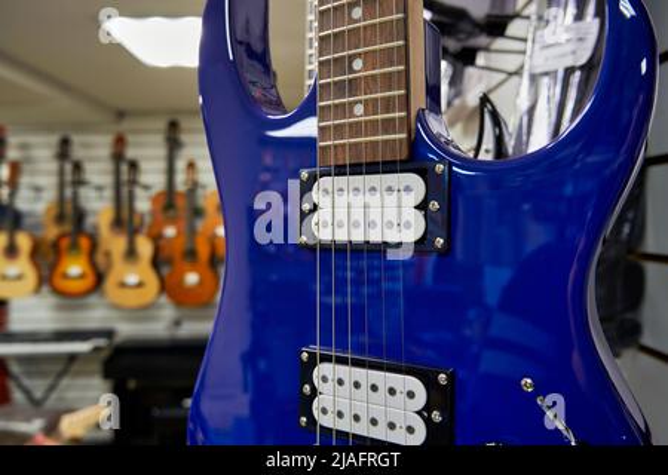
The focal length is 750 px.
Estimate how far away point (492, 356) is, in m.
0.412
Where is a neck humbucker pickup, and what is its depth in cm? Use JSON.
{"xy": [376, 207], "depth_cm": 45.0}
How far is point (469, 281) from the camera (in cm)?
41.8
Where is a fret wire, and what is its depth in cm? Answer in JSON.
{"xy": [364, 140], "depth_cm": 45.4}
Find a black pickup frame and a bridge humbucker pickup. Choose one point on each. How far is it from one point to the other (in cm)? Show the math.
Black pickup frame: at (420, 373), depth ≈ 42.8 cm
Bridge humbucker pickup: at (376, 400), depth ≈ 44.1 cm
Gap across the image ≈ 3.1 cm
Depth gap = 44.1 − 42.8 = 1.3 cm
Total distance = √(gap across the image² + depth gap²) = √(3.1² + 1.3²) = 3.4 cm
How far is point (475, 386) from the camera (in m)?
0.416
